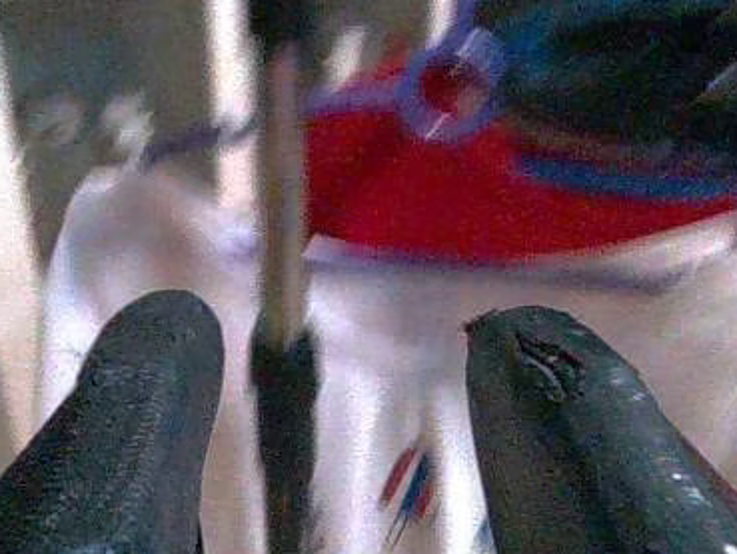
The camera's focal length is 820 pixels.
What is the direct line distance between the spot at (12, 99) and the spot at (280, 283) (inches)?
Estimated: 22.5 in.
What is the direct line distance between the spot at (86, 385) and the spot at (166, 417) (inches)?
Estimated: 0.4 in.
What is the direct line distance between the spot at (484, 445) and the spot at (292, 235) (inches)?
Estimated: 8.7 in.
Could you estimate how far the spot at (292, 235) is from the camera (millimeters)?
It's roughly 305 mm from the lens.
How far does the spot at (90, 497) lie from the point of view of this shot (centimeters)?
6.0 cm.
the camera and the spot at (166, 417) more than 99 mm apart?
No
